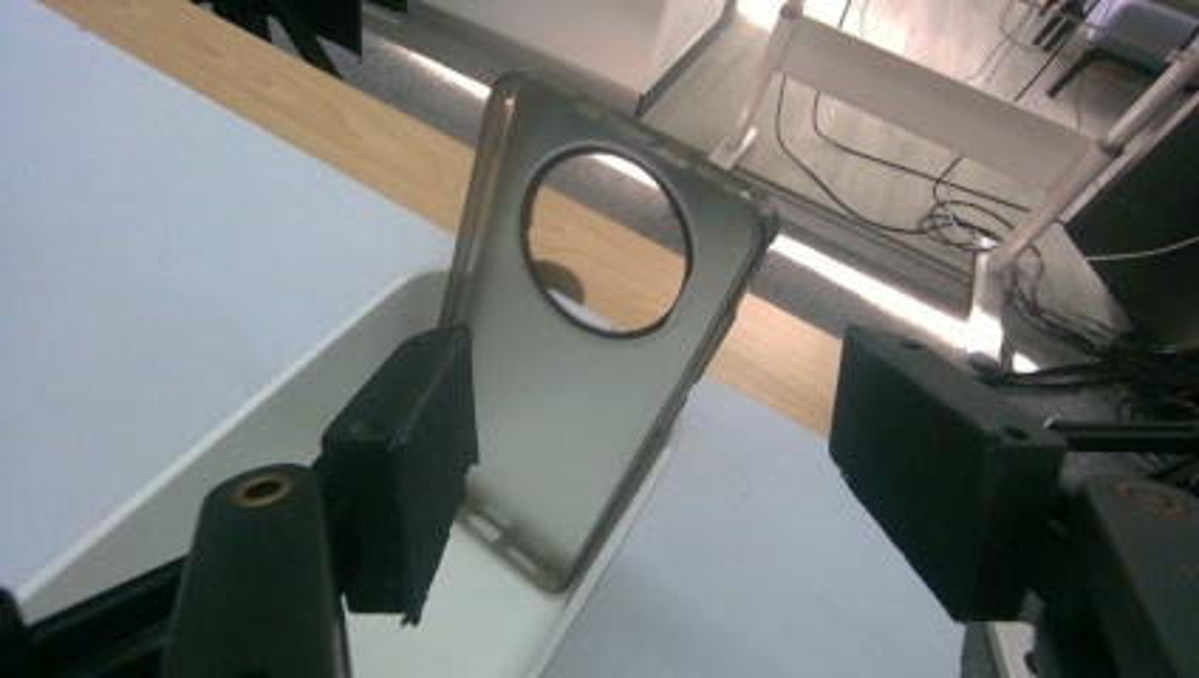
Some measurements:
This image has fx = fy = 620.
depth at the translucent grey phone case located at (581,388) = 18.5 cm
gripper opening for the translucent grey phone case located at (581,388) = 7.9 cm
